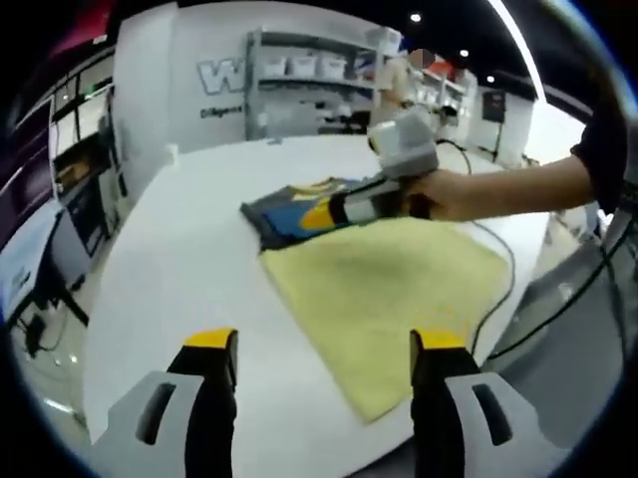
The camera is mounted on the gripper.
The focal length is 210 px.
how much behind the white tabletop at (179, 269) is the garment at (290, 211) 11.1 cm
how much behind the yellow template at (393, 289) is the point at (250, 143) 66.4 cm
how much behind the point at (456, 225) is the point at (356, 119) 210.6 cm
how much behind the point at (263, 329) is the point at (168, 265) 5.6 cm
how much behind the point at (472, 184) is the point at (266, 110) 142.6 cm
